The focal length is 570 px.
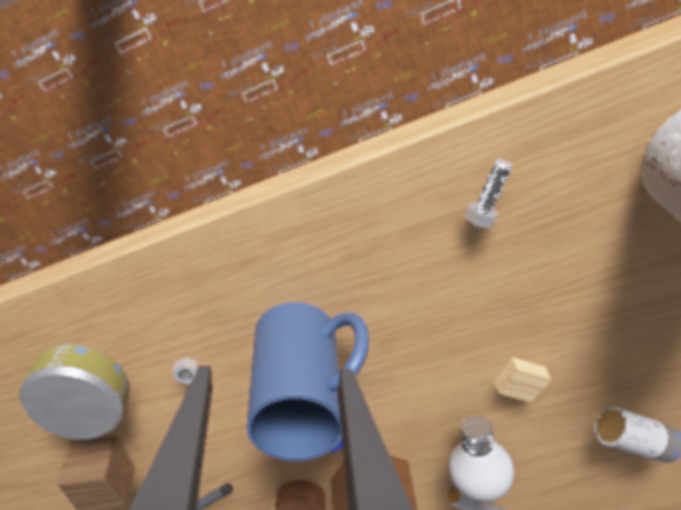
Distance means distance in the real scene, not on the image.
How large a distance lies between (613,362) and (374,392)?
196mm

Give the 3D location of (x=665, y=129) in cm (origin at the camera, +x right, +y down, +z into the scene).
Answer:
(19.4, -7.5, 38.0)

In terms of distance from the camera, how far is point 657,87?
37.6 cm

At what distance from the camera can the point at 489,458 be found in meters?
0.495

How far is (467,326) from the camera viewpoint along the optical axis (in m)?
0.467

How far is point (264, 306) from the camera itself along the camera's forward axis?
1.455ft

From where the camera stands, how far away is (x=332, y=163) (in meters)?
0.398

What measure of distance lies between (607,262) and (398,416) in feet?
0.697

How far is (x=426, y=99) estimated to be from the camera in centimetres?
122.5

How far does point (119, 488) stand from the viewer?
19.54 inches

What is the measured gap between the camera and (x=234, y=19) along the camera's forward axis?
1108mm

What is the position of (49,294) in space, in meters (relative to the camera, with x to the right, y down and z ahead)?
(-0.229, 0.030, 0.423)

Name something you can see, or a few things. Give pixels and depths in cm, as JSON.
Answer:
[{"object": "nut", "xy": [185, 366], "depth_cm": 45.8}, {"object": "block", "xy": [521, 380], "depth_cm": 48.3}, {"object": "mug", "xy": [300, 372], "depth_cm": 37.8}, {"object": "bolt", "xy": [489, 195], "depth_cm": 39.1}, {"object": "bulb", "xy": [481, 462], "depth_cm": 49.5}]
